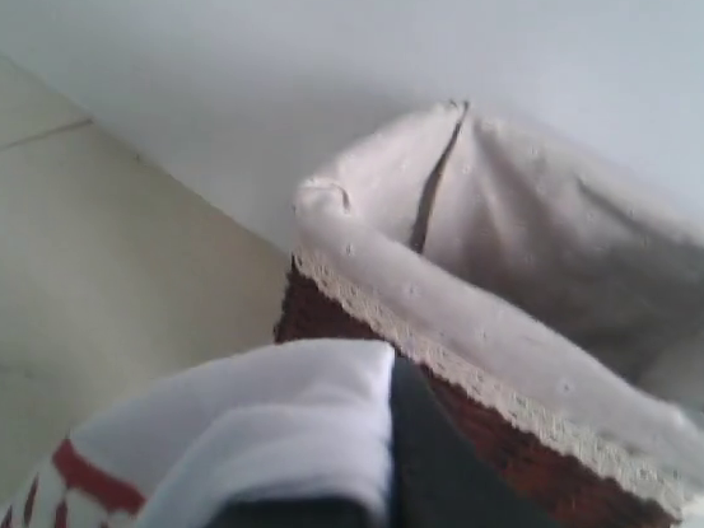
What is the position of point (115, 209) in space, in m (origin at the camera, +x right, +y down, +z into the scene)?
(-0.329, -0.077, 0.887)

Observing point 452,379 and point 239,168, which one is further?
point 239,168

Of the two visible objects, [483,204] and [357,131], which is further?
[357,131]

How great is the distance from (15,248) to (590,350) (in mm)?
676

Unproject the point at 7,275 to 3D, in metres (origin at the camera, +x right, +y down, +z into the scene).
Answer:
(-0.405, 0.013, 0.761)

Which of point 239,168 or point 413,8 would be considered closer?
point 413,8

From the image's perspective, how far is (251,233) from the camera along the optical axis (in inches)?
36.06

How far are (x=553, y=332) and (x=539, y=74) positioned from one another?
290 millimetres

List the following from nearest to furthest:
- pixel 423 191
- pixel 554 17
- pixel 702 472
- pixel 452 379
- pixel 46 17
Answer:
pixel 702 472 < pixel 452 379 < pixel 554 17 < pixel 423 191 < pixel 46 17

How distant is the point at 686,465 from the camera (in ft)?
1.045

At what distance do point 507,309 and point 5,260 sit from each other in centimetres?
66.0

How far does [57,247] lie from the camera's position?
81.2 centimetres

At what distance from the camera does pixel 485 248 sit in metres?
0.613

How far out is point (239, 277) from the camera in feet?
2.768

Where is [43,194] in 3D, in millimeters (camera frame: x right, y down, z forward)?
(-422, -97, 878)

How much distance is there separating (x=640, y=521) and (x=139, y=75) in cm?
82.5

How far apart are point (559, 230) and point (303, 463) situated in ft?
1.682

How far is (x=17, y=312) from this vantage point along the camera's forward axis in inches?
28.59

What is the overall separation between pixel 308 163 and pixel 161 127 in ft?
0.926

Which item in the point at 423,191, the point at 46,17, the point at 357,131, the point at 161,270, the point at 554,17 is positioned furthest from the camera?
the point at 46,17

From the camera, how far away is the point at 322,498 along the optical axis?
74mm

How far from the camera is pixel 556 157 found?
52.9 centimetres

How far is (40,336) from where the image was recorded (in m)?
0.709
